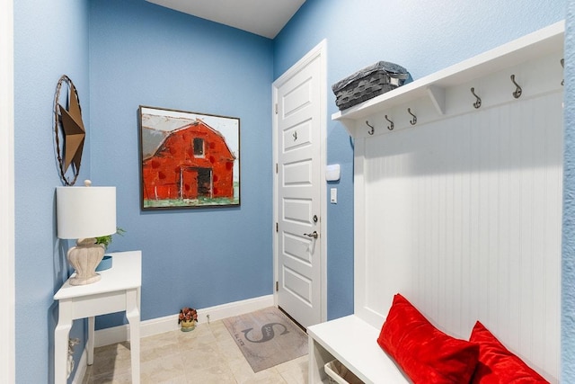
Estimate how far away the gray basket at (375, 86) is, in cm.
137.3
